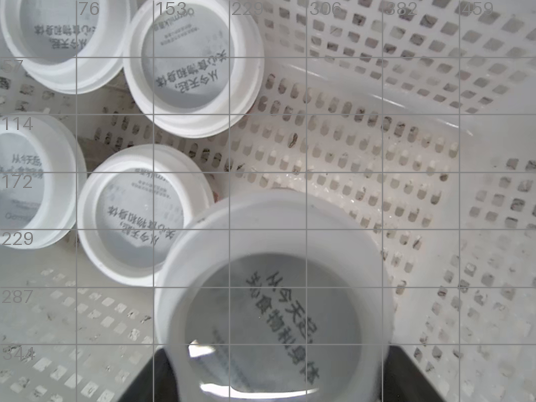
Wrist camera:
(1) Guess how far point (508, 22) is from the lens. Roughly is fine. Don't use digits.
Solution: Fourteen centimetres.
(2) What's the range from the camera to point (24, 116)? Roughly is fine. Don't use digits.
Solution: Eighteen centimetres.
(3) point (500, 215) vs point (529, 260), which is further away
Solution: Point (500, 215).
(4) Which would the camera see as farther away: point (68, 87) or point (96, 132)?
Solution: Point (96, 132).
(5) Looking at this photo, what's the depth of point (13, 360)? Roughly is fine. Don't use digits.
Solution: Nineteen centimetres.
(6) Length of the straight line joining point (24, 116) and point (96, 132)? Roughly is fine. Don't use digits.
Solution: Seven centimetres.
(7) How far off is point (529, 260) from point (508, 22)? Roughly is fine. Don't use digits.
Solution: Eleven centimetres.
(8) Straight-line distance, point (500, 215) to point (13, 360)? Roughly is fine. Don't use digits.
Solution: Twenty-nine centimetres.
